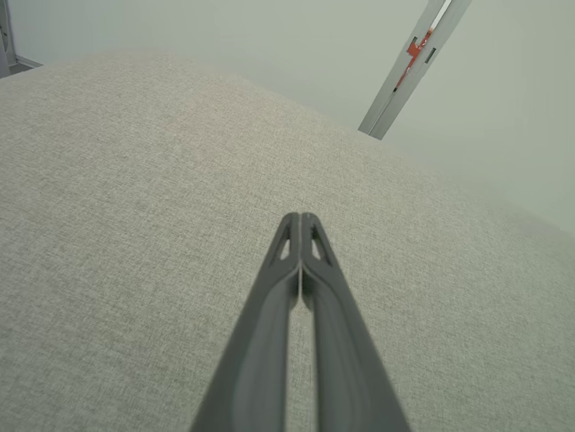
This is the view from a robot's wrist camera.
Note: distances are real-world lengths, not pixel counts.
Between the spot at pixel (366, 215) and the spot at pixel (132, 293), the distance is 20.6 centimetres.
Depth comparison of the spot at pixel (366, 215) and the spot at pixel (366, 129): the farther is the spot at pixel (366, 129).
The image puts the spot at pixel (515, 127) at a depth of 72.2 centimetres.
In the real scene, the spot at pixel (515, 127) and the spot at pixel (366, 129) are separated by 37.4 centimetres, point to point.
The range offset of the spot at pixel (393, 210) beyond the spot at pixel (132, 293) is 13.7 centimetres.
The distance from the spot at pixel (202, 168) to the spot at pixel (393, 210) is 19.4 centimetres.
The spot at pixel (556, 263) lies at roughly 36.3 centimetres from the camera.
